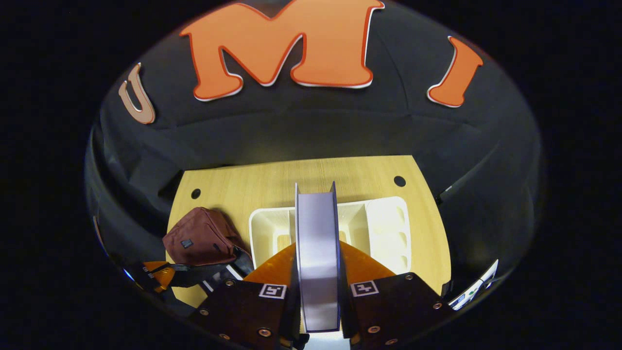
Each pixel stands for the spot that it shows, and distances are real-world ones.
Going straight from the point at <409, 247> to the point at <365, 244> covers 4 inches.
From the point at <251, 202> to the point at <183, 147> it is 13 inches.
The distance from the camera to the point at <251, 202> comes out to 20 inches.
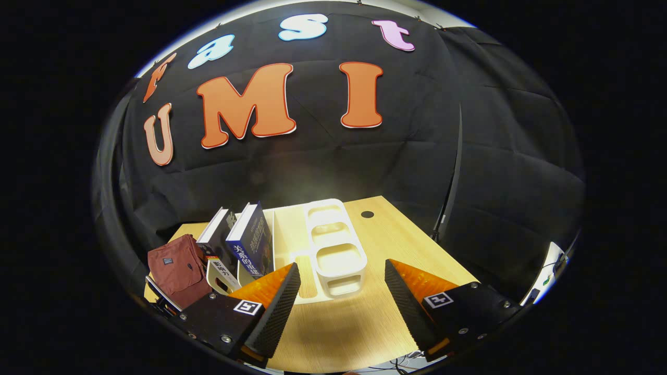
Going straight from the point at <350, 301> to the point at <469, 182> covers 33 inches.
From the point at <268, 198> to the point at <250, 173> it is 6 inches.
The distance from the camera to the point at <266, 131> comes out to 20 inches.
